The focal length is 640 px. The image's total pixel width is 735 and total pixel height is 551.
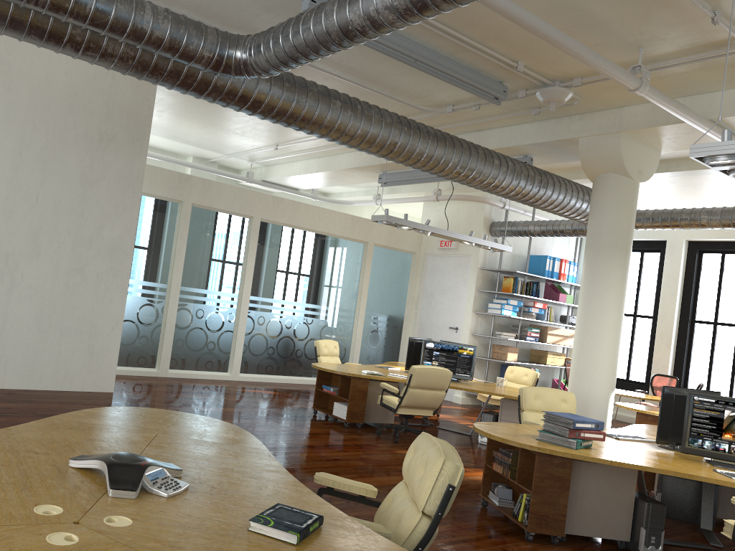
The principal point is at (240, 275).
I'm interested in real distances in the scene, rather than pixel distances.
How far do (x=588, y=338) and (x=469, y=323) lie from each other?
195 inches

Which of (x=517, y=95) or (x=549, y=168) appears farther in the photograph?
(x=549, y=168)

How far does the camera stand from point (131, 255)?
8821 mm

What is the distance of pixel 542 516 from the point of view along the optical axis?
4858 mm

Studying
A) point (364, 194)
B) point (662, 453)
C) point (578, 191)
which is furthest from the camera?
point (364, 194)

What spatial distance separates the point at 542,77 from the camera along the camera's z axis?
710 cm

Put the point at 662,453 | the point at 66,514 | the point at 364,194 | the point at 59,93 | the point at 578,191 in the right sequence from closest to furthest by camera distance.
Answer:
the point at 66,514, the point at 662,453, the point at 59,93, the point at 578,191, the point at 364,194

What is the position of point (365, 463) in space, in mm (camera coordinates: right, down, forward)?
(1311, 1971, 6658)

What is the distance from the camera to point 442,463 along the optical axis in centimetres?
273

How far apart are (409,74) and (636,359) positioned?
50.8 feet

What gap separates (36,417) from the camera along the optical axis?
6717 millimetres

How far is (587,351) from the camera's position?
791 cm

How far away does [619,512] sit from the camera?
499 cm

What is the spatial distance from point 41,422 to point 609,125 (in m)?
7.52

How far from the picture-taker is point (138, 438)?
3.41 metres

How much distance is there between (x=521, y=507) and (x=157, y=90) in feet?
24.0

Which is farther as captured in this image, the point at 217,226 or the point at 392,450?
the point at 217,226

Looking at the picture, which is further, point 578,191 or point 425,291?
point 425,291

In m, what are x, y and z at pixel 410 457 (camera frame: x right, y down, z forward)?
(0.86, 0.92, 3.20)

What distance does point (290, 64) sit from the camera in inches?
192

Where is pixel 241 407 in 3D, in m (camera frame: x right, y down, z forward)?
(0.02, 1.86, 9.00)

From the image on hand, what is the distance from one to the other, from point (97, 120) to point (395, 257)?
304 inches

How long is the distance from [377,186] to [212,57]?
9.89 meters
